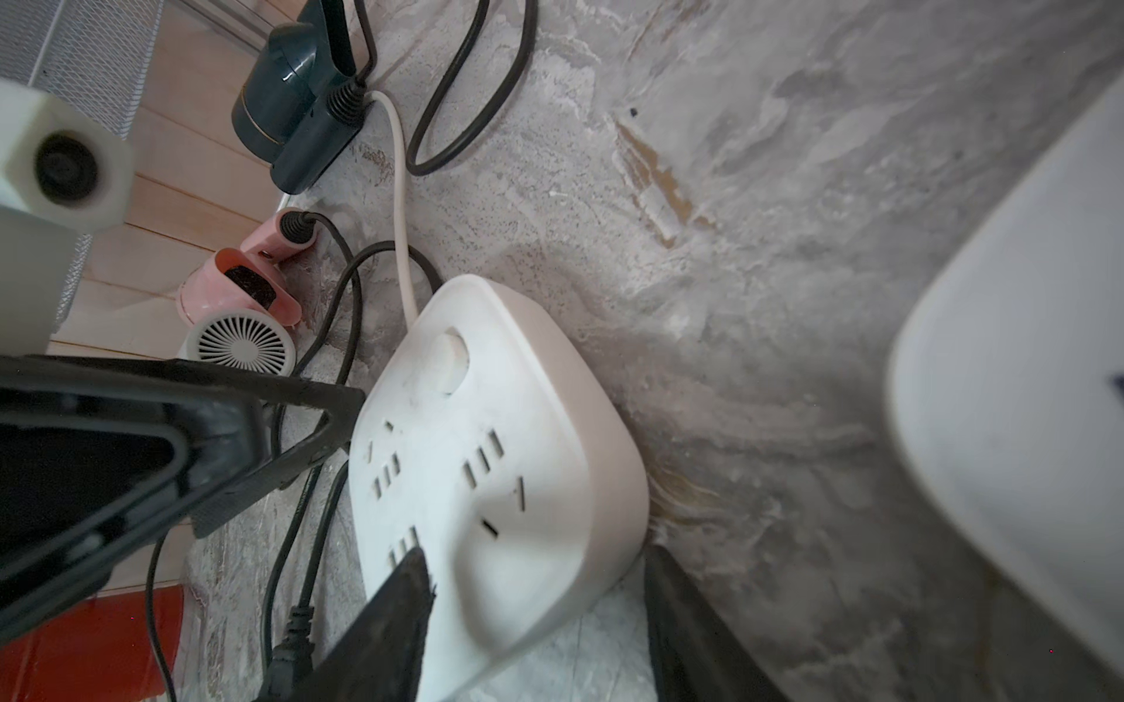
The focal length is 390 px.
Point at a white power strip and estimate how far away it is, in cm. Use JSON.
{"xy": [497, 469], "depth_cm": 10.5}
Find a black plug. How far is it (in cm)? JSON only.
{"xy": [290, 666], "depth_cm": 18.7}
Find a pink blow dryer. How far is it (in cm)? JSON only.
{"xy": [240, 279], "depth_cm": 30.7}
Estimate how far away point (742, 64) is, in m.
0.108
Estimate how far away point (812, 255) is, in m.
0.088
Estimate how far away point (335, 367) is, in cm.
25.6
